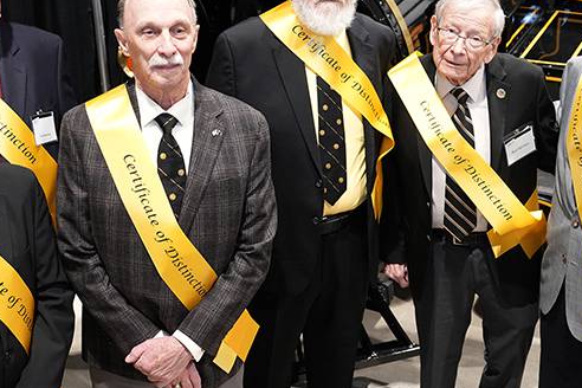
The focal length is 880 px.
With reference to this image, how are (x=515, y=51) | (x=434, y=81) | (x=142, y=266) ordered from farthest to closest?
(x=515, y=51)
(x=434, y=81)
(x=142, y=266)

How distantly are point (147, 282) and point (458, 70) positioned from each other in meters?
0.89

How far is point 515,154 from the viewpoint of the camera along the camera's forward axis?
2.17m

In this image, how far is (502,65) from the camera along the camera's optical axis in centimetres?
217

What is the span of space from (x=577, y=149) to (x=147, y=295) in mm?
983

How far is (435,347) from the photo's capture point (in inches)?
94.5

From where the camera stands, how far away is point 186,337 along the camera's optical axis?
74.5 inches

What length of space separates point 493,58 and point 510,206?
0.37 m

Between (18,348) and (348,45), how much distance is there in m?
1.07

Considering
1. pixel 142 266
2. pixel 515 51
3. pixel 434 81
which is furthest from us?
pixel 515 51

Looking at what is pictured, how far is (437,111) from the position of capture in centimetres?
215

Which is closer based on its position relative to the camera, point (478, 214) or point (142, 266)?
point (142, 266)

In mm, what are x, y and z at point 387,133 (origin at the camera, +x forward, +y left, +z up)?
(2196, -240, 152)

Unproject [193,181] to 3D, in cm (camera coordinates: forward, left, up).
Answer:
(184, 20, 3)

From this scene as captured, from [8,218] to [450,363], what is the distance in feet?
4.22

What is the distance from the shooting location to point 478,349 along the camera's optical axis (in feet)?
10.3

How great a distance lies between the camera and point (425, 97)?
2171 millimetres

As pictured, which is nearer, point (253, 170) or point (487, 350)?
point (253, 170)

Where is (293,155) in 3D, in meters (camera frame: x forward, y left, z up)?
(2.14, -0.01, 0.09)

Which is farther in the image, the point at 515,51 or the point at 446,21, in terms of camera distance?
the point at 515,51

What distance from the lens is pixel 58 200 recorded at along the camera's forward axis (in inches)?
73.1

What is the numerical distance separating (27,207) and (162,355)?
1.38ft

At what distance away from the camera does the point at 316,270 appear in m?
2.23
